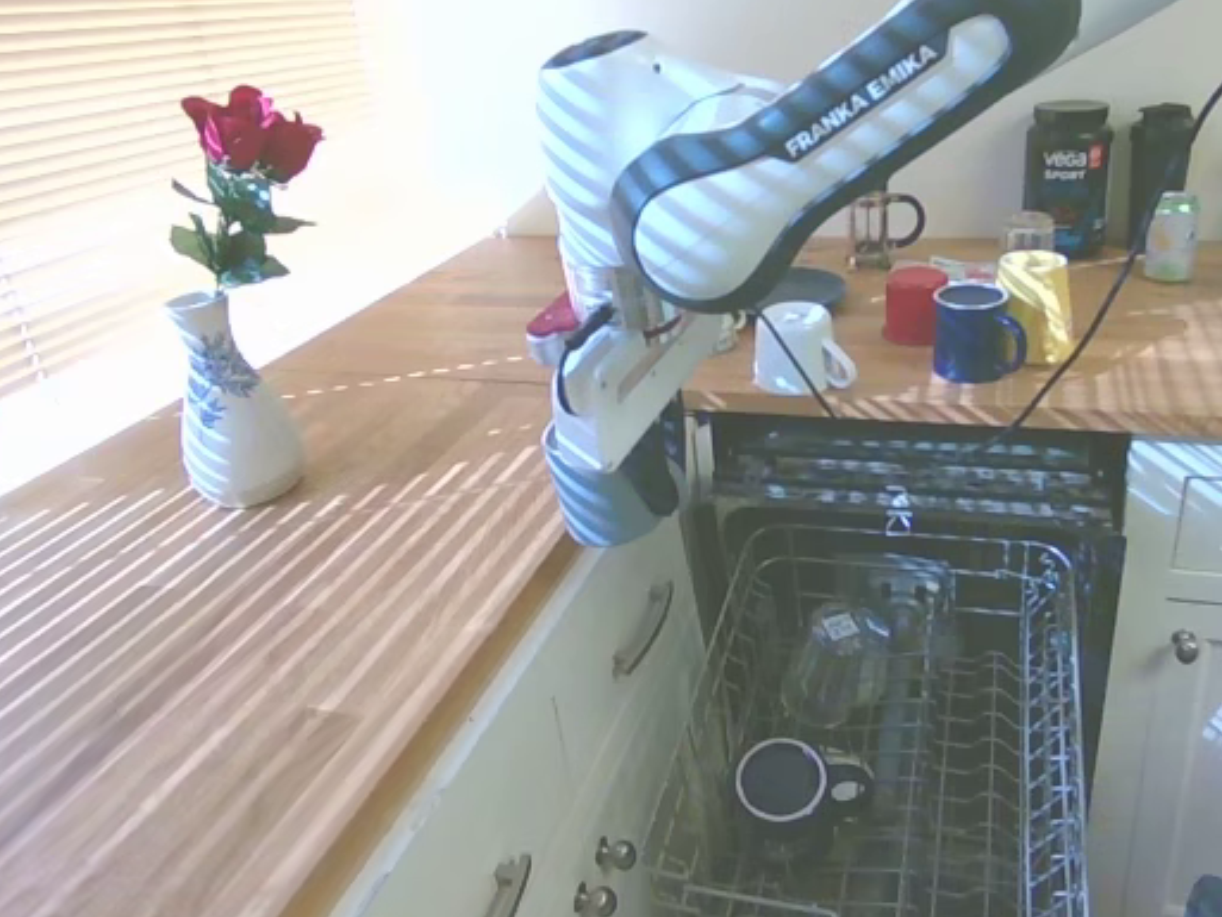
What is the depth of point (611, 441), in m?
0.619
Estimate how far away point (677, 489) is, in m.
0.737
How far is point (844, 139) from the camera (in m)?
0.455
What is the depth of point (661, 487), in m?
0.734
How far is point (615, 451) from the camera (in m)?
0.626
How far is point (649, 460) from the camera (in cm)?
71.7
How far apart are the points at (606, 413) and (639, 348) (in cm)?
5.5
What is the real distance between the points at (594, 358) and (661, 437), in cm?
11.6
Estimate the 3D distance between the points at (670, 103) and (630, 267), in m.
0.117
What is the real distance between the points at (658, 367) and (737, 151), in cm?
23.5
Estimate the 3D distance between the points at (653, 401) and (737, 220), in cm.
22.4
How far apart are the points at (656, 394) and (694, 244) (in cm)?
20.9
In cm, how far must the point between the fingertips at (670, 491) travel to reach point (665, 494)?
1.2
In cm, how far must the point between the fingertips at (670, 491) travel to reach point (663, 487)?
1.9
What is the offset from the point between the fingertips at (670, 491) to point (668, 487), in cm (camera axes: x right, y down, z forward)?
-0.1, -0.6, -1.9
